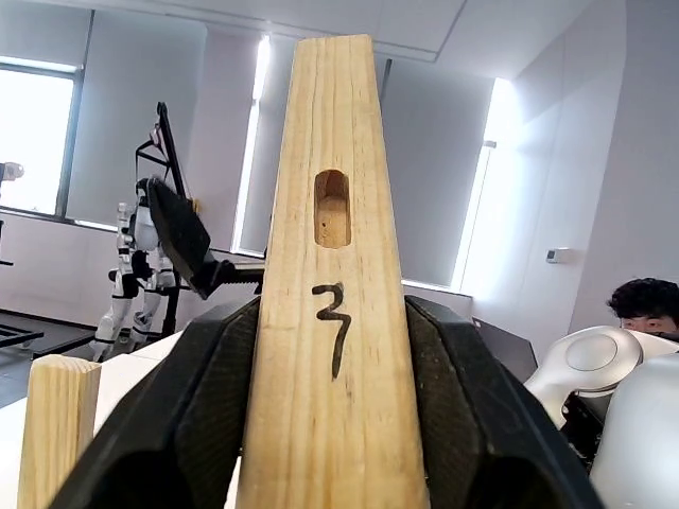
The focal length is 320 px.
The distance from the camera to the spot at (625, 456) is 208 millimetres.
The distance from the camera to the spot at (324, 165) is 104 millimetres.
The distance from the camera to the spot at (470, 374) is 64 millimetres.
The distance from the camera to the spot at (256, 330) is 81 millimetres.
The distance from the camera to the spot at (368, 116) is 115 millimetres.
